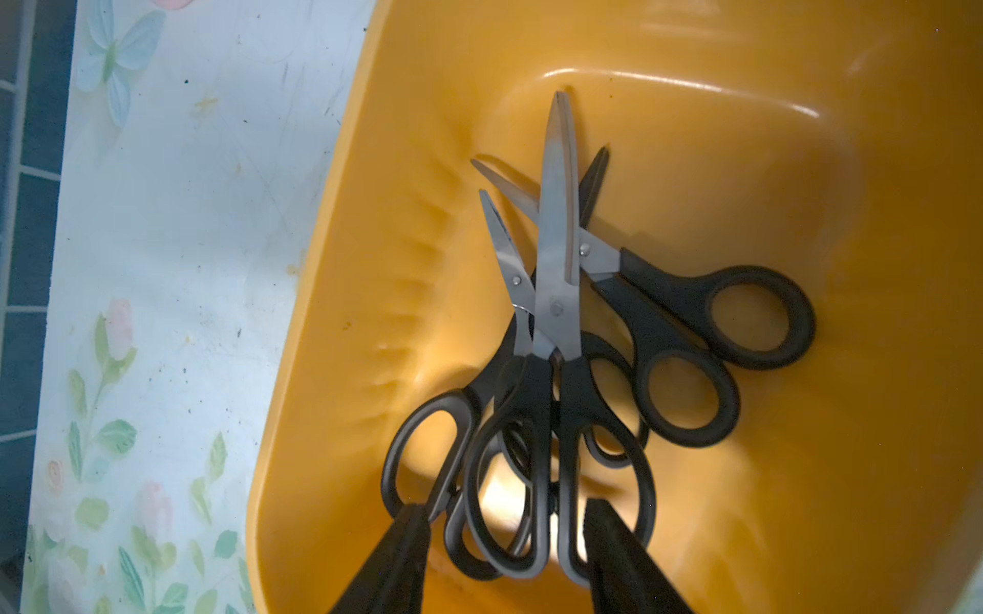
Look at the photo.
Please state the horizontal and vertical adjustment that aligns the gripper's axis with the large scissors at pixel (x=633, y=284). Shift 0.052 m to the right and 0.039 m up.
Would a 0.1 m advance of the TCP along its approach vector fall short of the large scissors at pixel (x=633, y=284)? no
